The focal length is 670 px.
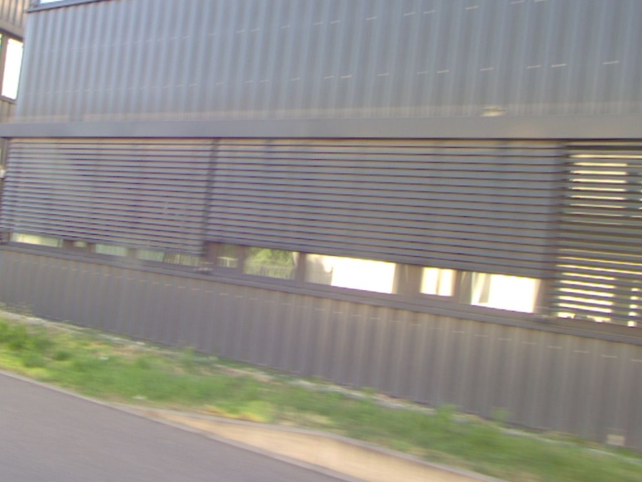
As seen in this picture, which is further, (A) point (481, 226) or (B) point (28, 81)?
(B) point (28, 81)

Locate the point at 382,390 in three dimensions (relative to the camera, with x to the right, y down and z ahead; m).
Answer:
(0.61, 1.46, 6.90)

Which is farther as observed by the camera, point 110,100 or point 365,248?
point 110,100

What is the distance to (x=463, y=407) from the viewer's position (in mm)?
6567

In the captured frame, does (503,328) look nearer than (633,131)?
No

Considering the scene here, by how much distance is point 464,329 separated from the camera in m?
6.63

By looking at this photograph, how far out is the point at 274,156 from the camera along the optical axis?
24.8 feet

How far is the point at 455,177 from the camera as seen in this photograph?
264 inches

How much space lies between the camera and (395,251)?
6.89 metres

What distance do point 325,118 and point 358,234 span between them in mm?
1343

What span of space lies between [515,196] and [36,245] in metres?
6.58

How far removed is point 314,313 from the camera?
7.33 meters

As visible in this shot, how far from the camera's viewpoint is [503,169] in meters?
6.50

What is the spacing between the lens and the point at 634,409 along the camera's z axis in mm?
6049

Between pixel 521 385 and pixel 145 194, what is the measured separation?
4821 millimetres

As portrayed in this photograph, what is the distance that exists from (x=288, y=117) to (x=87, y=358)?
3411 millimetres

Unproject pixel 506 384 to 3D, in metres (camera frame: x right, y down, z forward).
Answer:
(1.66, 1.27, 6.44)

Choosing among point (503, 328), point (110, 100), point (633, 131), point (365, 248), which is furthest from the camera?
point (110, 100)

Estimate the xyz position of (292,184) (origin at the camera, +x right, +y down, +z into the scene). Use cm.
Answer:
(-33, -59, 744)

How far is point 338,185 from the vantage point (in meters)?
7.21

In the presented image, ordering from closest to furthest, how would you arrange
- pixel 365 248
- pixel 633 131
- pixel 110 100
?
pixel 633 131 → pixel 365 248 → pixel 110 100

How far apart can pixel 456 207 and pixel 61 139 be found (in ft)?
18.4

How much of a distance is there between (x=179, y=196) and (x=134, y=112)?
1.47 metres
